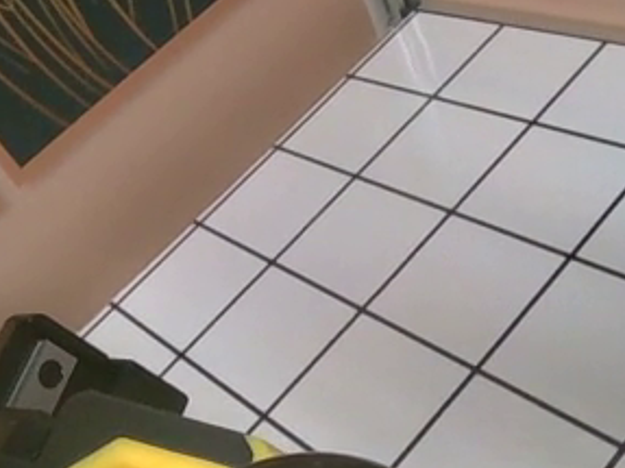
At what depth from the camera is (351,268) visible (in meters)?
0.628

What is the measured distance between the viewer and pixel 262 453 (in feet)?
0.444

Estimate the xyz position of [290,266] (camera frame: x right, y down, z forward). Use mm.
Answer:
(-17, 25, 654)

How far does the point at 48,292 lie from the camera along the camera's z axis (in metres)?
0.733

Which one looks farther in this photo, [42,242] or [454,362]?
[42,242]

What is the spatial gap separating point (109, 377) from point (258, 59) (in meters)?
0.655

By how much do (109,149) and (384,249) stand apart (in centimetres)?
26.4

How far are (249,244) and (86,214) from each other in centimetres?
15.4

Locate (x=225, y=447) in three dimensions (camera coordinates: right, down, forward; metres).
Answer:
(-0.014, 0.035, 0.138)

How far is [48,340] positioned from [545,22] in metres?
0.653

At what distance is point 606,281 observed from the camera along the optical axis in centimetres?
53.7

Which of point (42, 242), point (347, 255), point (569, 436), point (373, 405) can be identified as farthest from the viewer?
point (42, 242)

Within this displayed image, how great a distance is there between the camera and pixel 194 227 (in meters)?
0.733

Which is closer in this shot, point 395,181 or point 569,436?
point 569,436

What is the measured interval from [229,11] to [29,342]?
25.22 inches

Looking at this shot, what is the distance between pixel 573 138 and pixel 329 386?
0.837ft

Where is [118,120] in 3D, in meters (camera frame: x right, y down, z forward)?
(-0.167, -0.097, 0.735)

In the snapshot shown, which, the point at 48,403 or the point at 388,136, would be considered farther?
the point at 388,136

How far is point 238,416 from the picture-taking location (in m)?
0.571

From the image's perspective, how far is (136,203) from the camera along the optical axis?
30.12 inches

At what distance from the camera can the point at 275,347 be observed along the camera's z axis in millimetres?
603

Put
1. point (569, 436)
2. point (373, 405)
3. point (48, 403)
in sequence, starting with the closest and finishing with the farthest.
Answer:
point (48, 403)
point (569, 436)
point (373, 405)

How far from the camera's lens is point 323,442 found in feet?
1.744
